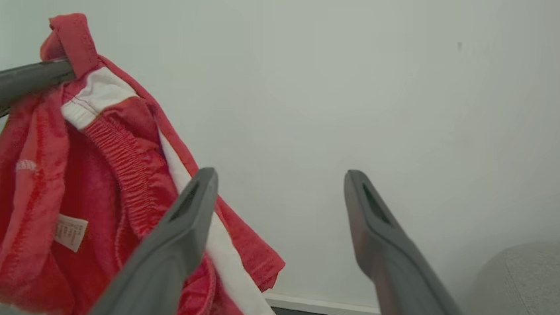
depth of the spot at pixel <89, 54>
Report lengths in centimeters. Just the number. 21.8
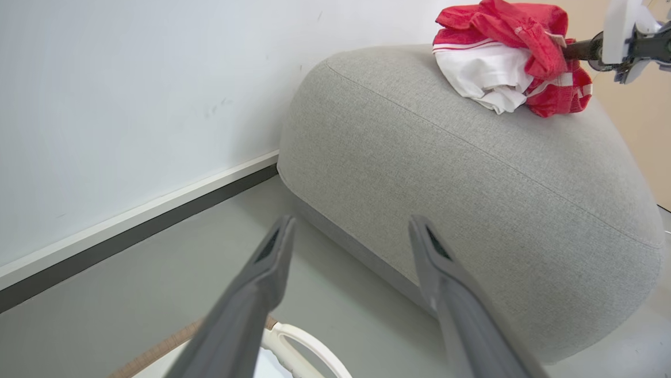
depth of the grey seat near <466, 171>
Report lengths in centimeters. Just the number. 33.8
